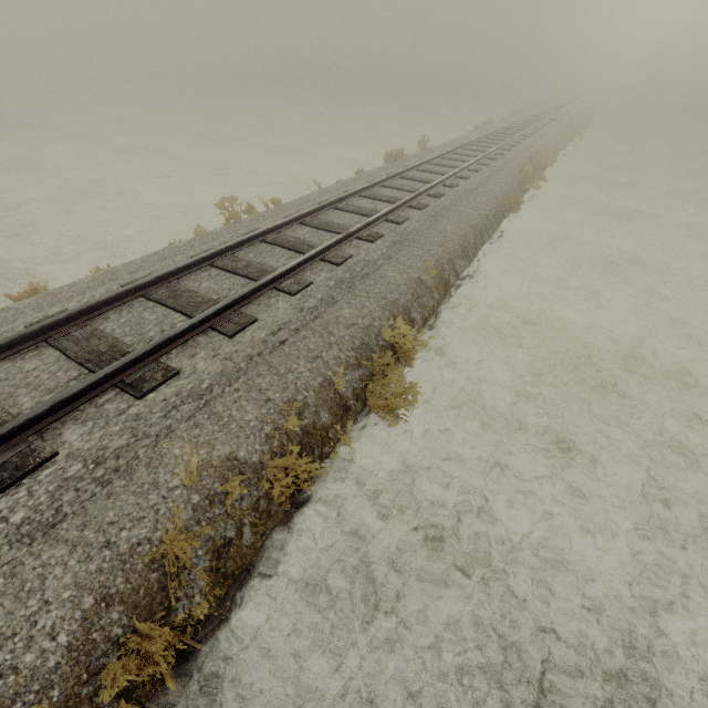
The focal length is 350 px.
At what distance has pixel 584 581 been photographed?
376 cm

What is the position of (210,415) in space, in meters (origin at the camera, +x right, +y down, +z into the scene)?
(-1.67, 0.72, 4.13)

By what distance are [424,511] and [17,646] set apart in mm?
3672

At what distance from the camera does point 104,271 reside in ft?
21.8

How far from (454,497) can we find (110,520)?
3.67 m

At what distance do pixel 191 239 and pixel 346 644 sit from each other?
790 cm

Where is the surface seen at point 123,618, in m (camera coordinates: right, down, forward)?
(-1.80, 2.07, 2.77)

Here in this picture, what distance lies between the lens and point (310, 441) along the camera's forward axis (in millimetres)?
4316

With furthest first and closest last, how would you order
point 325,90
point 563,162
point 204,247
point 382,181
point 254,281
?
point 325,90
point 563,162
point 382,181
point 204,247
point 254,281

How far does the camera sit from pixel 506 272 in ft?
32.6

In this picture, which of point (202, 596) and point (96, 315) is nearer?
point (202, 596)

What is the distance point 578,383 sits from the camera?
6348 millimetres

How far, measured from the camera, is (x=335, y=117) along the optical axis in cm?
3384

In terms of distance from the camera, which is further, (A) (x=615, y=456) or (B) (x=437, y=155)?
(B) (x=437, y=155)

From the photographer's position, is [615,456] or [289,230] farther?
[289,230]

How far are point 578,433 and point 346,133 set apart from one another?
95.2 feet

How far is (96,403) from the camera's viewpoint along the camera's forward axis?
13.1 feet

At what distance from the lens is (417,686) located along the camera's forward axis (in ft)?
9.91

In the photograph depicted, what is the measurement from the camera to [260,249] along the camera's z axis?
24.2 ft

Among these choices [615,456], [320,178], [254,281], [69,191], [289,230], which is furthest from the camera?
[320,178]
